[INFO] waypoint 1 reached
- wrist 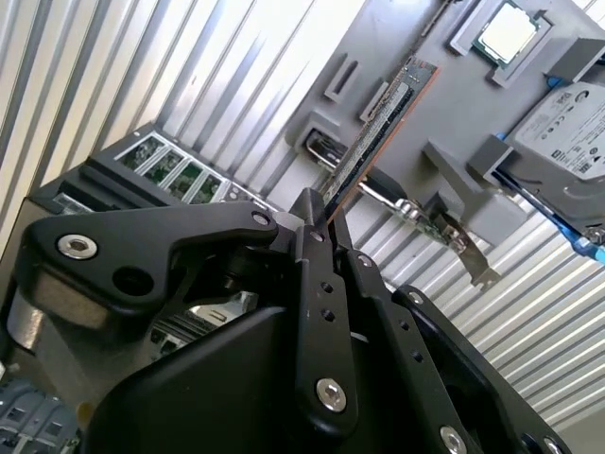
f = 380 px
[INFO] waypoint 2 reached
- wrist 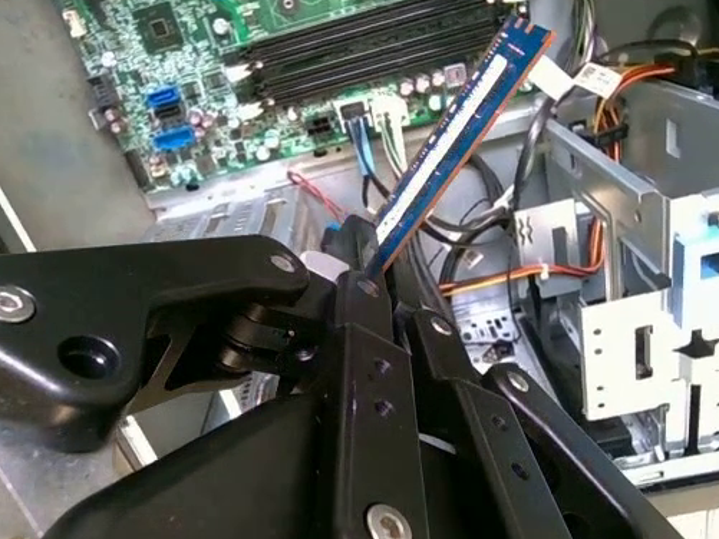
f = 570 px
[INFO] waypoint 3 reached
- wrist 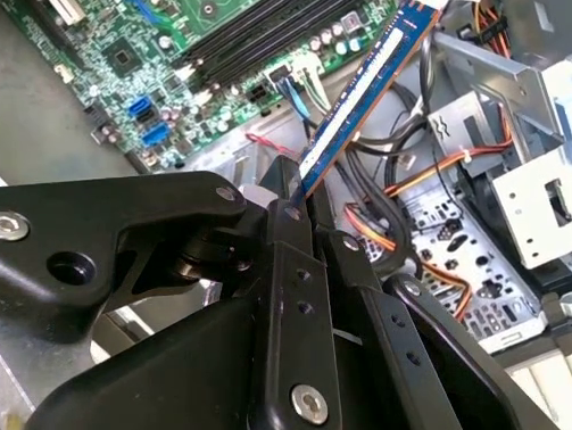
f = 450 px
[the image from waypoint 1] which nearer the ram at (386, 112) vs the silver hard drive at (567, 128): ram
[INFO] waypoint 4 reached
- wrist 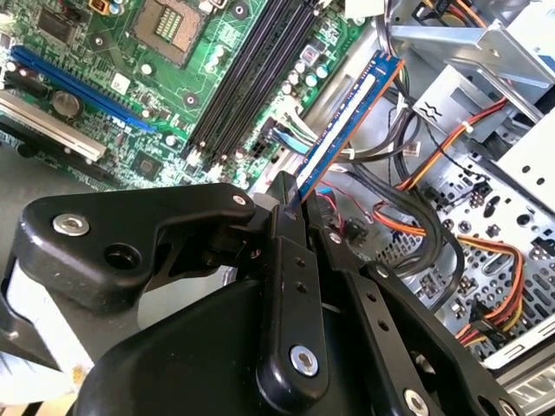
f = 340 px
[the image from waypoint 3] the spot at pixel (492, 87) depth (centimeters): 26.1
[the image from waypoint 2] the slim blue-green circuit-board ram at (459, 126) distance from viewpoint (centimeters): 13.8
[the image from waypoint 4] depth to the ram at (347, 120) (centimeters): 13.5
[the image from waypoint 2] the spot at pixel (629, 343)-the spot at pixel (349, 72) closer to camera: spot at pixel (629, 343)
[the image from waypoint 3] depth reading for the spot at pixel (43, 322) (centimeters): 6.5
